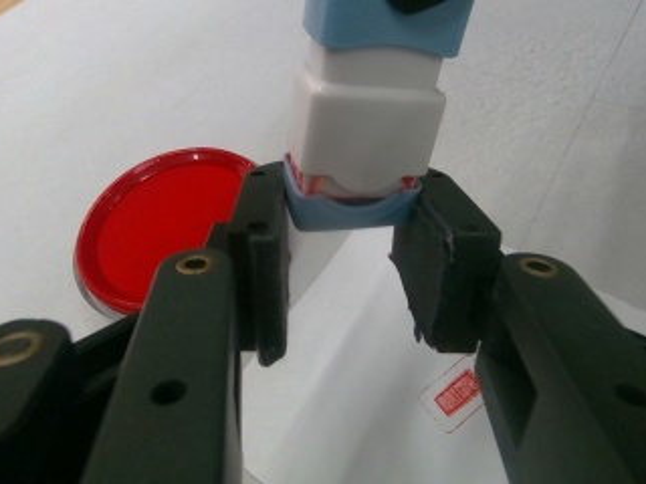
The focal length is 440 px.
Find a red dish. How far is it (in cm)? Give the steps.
Position in the image: (154, 222)
Endpoints: (80, 292), (220, 149)
Size in the image = √((220 - 80)² + (292 - 149)²) = 200 px
Real size ≈ 7.6 cm
Depth = focal length · real size / size in the image = 440 · 7.6 / 200 = 16.7 cm
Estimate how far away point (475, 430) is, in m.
0.123
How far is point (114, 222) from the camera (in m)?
0.169
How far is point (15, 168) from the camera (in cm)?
21.8
